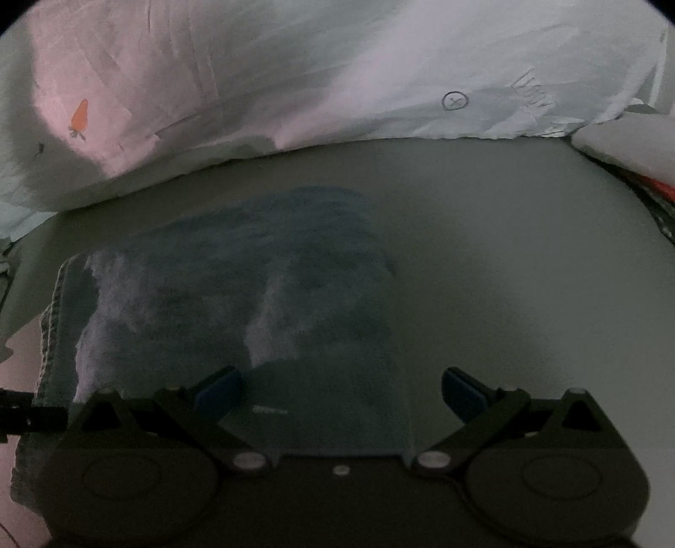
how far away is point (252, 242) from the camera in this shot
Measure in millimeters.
Estimated at 198 millimeters.
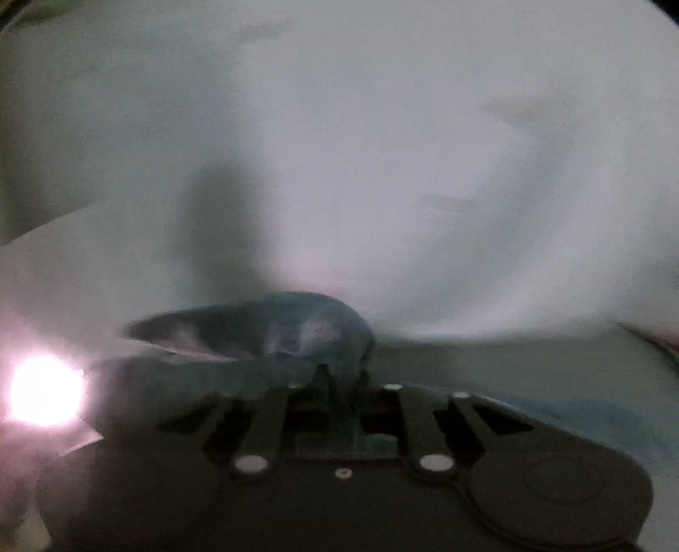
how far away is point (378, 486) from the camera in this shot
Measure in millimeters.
Estimated at 50 millimeters.
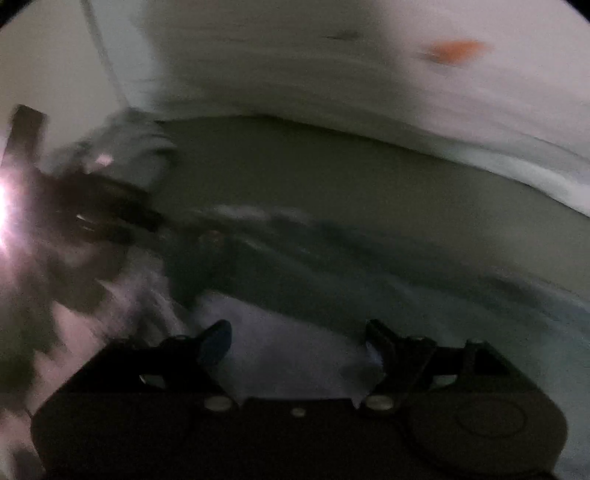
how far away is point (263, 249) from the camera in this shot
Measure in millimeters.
Estimated at 211 millimeters.
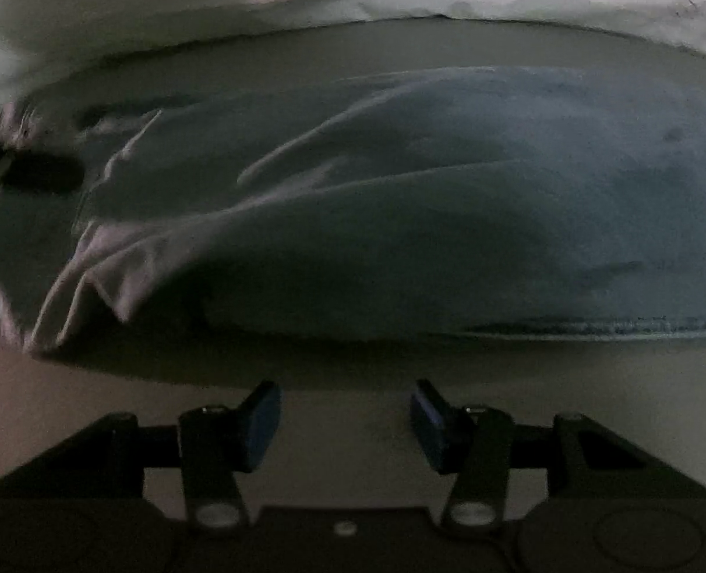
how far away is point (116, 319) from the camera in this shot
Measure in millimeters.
Estimated at 217 millimeters.
